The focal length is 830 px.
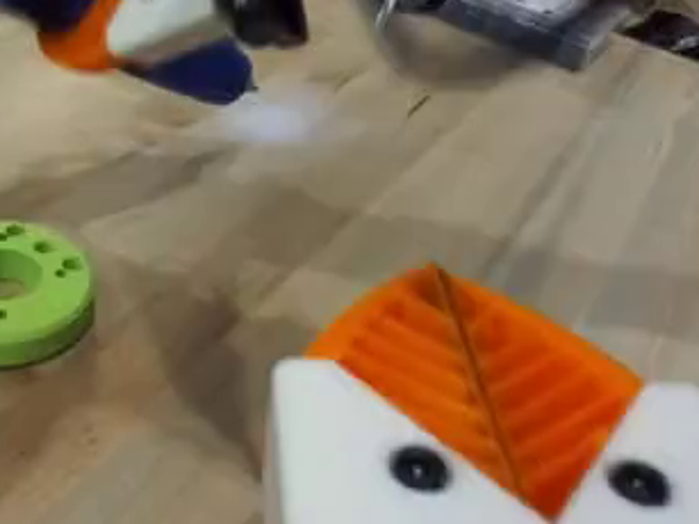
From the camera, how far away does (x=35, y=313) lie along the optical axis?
360 mm

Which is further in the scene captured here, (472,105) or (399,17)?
(399,17)

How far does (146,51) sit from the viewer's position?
0.35 m

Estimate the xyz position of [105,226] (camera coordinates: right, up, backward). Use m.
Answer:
(-0.137, 0.020, -0.454)

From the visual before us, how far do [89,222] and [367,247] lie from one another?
16.3cm

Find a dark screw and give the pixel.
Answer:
(420, 468)

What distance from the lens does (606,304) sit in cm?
51.3

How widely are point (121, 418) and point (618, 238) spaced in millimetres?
365

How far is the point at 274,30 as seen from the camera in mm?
357

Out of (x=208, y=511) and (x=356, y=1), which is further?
(x=356, y=1)

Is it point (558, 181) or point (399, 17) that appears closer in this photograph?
point (558, 181)

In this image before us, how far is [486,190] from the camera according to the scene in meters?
0.59

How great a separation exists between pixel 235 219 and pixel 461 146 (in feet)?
0.70

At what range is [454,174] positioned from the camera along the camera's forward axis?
595 millimetres

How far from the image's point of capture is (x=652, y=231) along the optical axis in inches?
23.48

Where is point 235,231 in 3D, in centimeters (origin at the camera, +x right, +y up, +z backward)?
(-6.7, 1.8, -48.2)

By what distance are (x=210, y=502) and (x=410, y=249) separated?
227 millimetres

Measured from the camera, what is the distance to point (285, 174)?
0.54 metres
